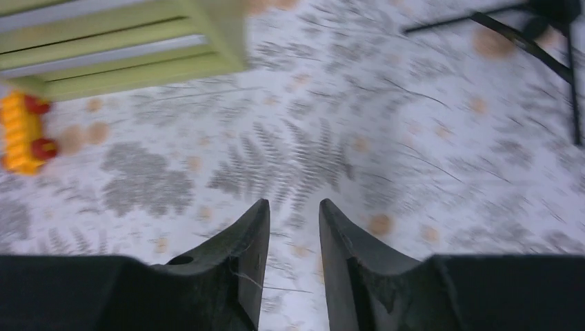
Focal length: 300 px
how much to nudge the hand left or right for the orange toy car
Answer in cm. Leave out the unit. Positive means right.
-31.9
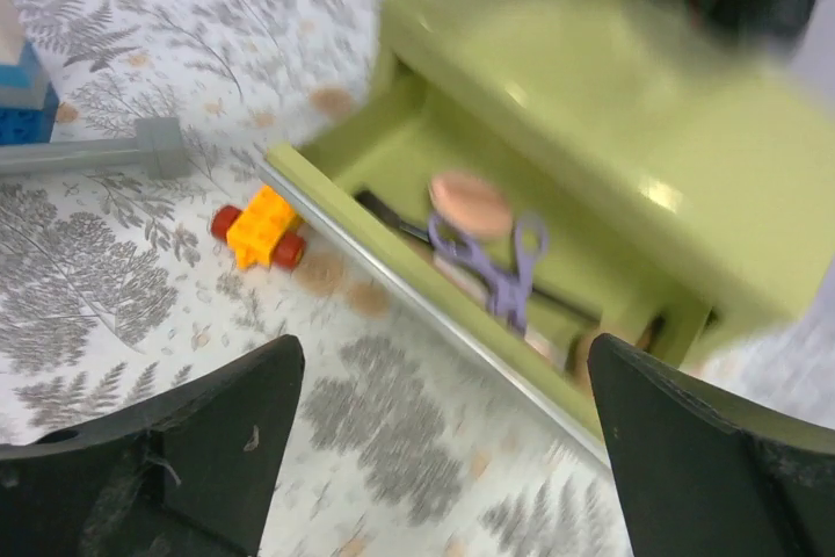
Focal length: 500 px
how much to nudge the hand left or right for the orange toy car
Answer in cm. Leave out the unit. Use signs: + is right.
-13.1
